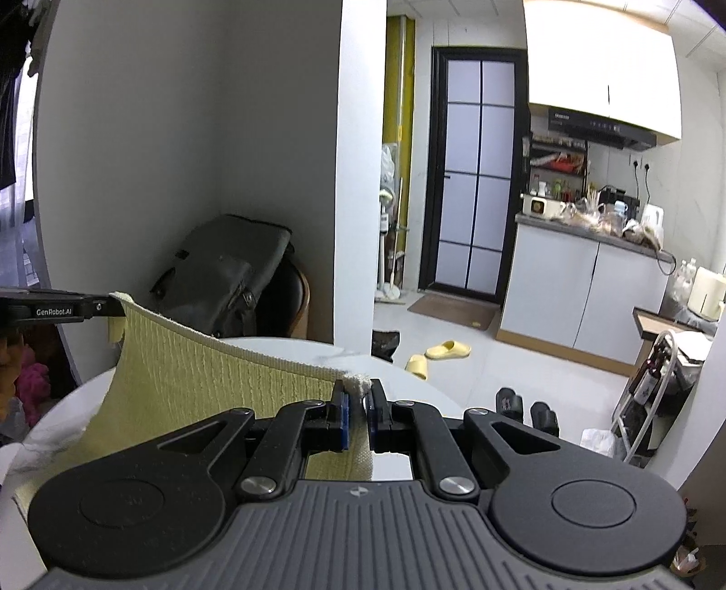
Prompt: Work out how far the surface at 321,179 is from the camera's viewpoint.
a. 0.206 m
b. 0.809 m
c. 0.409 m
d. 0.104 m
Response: b

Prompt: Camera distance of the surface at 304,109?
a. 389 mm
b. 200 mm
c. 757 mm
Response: c

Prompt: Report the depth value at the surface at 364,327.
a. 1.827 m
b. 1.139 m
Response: b

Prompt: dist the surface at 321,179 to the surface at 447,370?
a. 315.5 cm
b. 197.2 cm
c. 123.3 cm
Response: c

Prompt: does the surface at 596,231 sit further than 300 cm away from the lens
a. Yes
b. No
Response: b

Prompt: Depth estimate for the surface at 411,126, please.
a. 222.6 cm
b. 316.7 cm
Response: a

